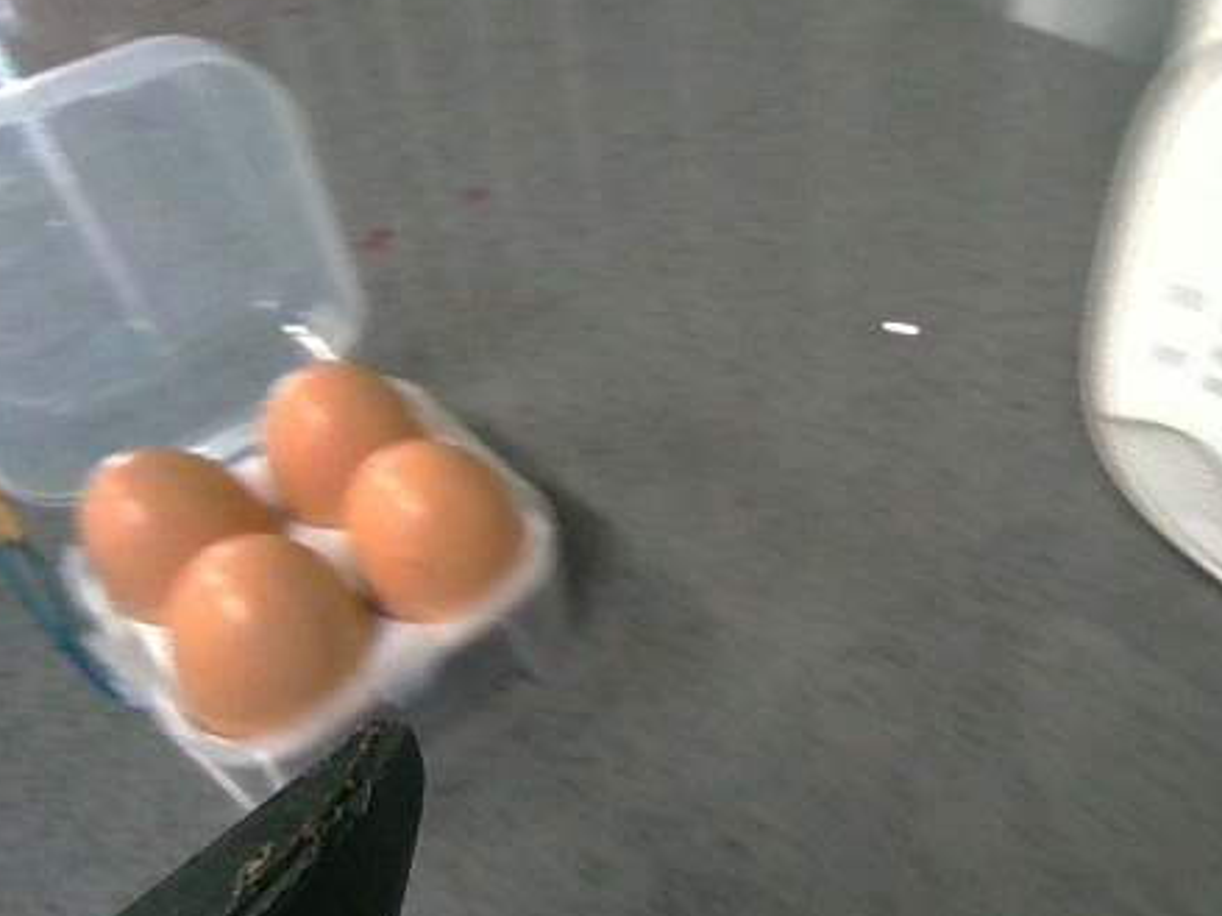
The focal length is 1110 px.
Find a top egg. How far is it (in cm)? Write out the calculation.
Position in the image: (332, 413)
Endpoints: (275, 488), (376, 377)
Size in the image = √((376 - 275)² + (488 - 377)²) = 150 px
Real size ≈ 3.9 cm
Distance from the camera = focal length · real size / size in the image = 1110 · 3.9 / 150 = 28.9 cm
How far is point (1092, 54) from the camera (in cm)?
53.5
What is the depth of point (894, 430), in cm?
35.3
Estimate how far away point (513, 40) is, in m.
0.592
